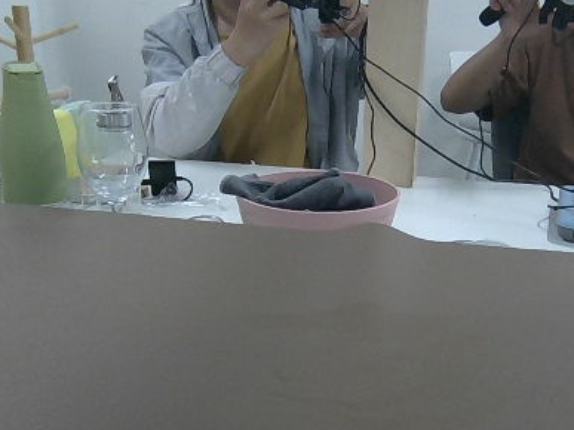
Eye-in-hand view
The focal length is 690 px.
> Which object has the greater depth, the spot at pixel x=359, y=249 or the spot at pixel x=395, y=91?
The spot at pixel x=395, y=91.
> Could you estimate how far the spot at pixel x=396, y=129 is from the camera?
47 inches.
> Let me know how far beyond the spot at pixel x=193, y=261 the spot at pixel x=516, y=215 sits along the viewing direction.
19 inches.
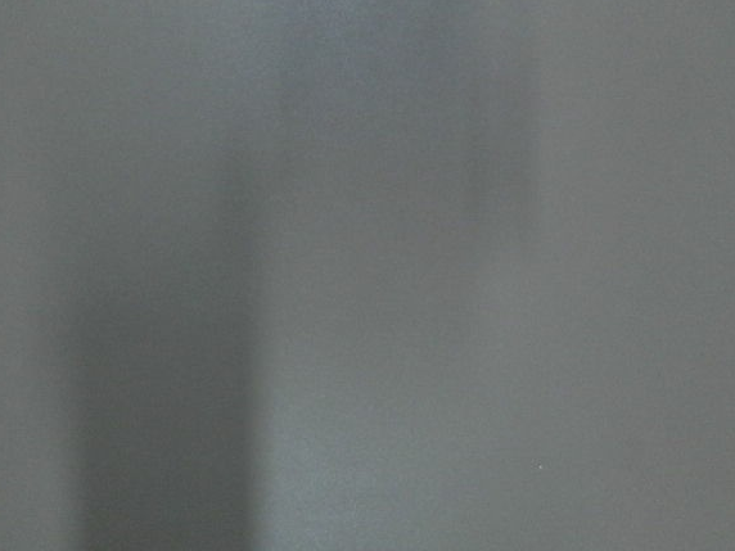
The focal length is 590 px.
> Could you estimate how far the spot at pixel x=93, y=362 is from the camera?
12 inches.
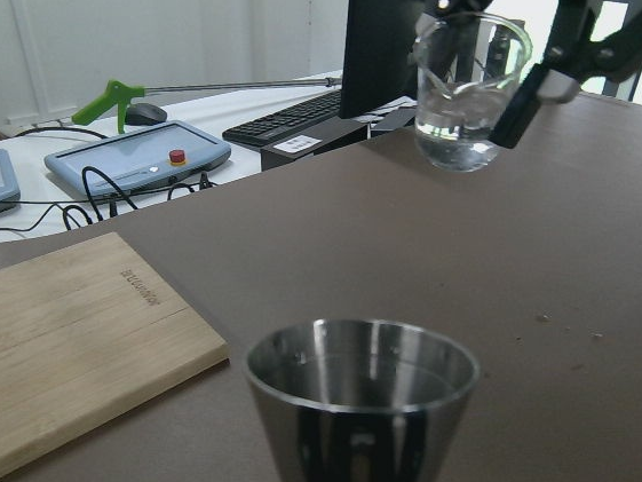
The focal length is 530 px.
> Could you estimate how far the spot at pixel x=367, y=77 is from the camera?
35 inches.
